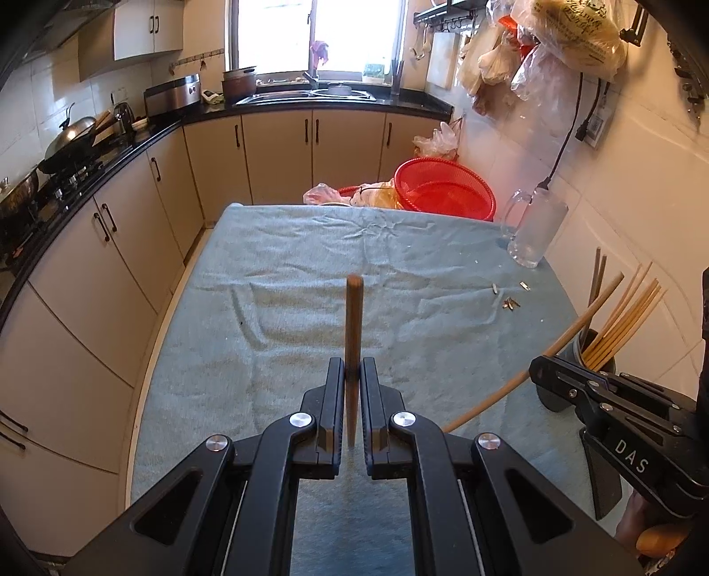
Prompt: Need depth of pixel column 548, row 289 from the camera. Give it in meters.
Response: It's 0.435 m away.

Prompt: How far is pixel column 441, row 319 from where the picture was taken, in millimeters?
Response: Maybe 371 mm.

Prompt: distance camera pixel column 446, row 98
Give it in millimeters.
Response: It's 1124 mm away.

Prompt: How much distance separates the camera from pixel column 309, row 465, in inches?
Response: Roughly 2.4 in.

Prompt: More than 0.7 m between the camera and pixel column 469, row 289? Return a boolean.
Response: false

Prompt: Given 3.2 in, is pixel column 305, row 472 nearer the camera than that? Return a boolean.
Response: true

